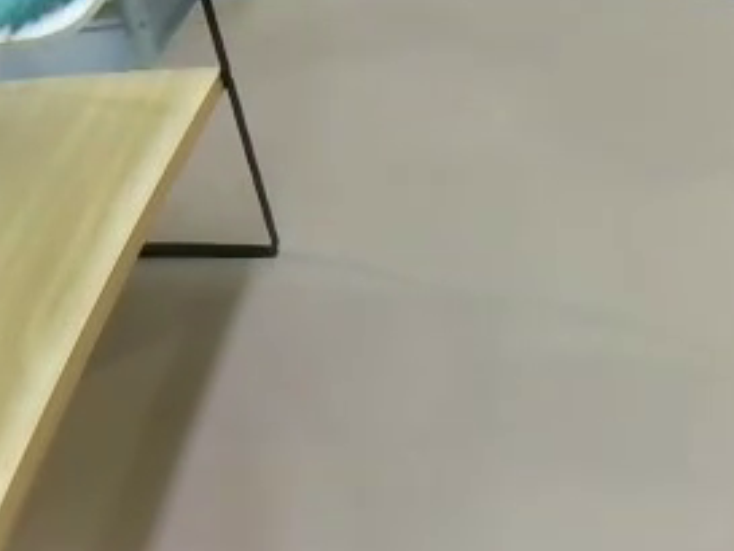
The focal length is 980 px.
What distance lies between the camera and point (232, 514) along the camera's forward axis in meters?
0.56

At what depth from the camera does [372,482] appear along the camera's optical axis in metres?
0.56

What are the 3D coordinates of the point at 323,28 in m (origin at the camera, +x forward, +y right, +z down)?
(0.945, -0.043, -0.244)

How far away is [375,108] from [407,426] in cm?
34.2

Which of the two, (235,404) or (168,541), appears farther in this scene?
(235,404)

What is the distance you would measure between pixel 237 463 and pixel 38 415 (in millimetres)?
186

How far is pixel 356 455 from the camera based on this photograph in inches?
22.67

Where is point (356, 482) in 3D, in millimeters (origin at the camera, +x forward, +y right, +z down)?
(563, -6, 121)

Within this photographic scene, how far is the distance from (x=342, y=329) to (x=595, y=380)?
17.2cm

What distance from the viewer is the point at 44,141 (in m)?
0.58

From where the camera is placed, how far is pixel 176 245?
28.96 inches

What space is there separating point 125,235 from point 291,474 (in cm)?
17.8

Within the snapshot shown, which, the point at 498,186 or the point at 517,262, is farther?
the point at 498,186

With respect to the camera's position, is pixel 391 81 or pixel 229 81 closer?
pixel 229 81

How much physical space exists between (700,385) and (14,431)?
0.40 m

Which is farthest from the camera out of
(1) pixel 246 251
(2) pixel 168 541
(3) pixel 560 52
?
(3) pixel 560 52

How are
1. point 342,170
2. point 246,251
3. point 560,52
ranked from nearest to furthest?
point 246,251 → point 342,170 → point 560,52

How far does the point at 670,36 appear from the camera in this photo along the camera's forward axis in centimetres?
86.6

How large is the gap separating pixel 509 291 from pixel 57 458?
1.050ft

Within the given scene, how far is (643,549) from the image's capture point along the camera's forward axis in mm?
501

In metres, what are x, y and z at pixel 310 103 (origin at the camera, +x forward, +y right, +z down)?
(0.852, -0.050, -0.152)

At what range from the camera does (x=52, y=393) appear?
42.9 cm

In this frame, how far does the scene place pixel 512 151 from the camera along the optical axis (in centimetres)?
76.5
